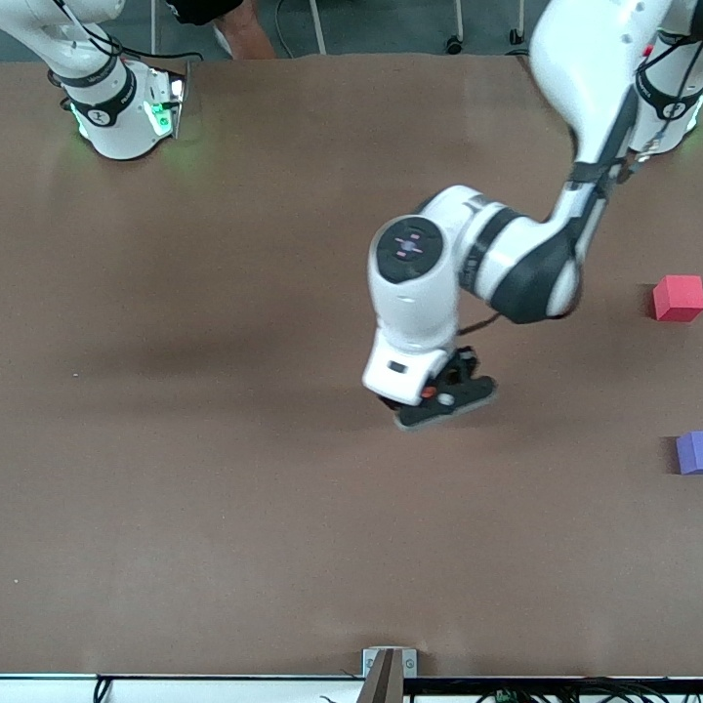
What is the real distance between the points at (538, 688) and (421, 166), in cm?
93.3
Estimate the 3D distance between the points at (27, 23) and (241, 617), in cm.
97.6
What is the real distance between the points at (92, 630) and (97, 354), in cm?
45.5
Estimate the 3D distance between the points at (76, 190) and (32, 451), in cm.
52.1
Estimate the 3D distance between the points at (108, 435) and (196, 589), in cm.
30.2
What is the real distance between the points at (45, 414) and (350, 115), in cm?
80.7
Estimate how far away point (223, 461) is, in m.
1.077
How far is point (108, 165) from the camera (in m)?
1.289
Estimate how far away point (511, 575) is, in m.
1.001
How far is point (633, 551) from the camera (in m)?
1.012
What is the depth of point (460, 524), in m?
1.030
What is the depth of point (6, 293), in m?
1.191
